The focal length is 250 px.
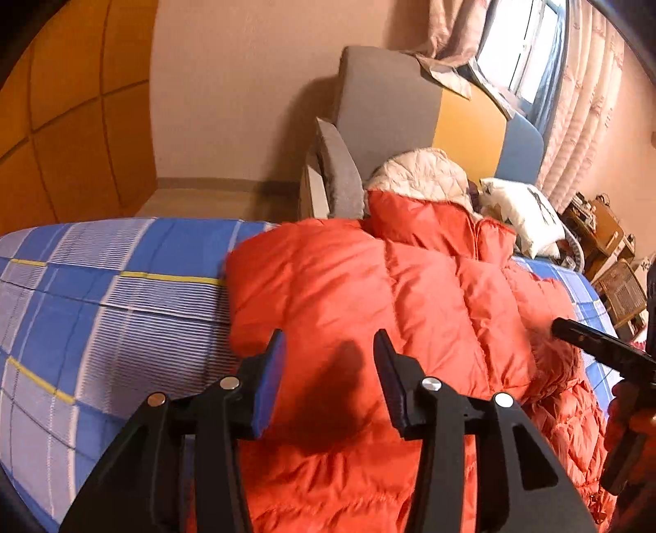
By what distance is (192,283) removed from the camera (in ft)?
0.764

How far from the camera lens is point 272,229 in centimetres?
21.8

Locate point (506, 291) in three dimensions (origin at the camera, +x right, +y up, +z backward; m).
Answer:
(0.174, -0.016, -0.201)

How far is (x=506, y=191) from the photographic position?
2.265ft

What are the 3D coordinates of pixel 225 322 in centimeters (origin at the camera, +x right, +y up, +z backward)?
(-9.3, -4.3, -21.4)

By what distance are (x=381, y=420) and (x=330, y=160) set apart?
55.0 centimetres

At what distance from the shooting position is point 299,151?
1151mm

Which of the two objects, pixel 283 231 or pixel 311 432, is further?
pixel 283 231

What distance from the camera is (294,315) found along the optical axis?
0.532 ft

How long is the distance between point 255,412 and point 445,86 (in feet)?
3.601

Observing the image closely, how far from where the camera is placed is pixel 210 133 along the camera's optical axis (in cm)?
101.2

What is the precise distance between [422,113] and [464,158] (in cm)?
27.4

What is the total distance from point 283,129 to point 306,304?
3.807 ft

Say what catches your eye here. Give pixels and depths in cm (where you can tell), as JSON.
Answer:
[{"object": "orange puffer jacket", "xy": [369, 295], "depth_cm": 17.1}, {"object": "blue plaid bed cover", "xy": [102, 295]}]

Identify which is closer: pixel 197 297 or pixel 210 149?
pixel 197 297

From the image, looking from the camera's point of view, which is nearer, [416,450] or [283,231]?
[416,450]

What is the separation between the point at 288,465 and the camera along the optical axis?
11.7 cm

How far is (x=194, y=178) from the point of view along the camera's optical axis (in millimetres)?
1178
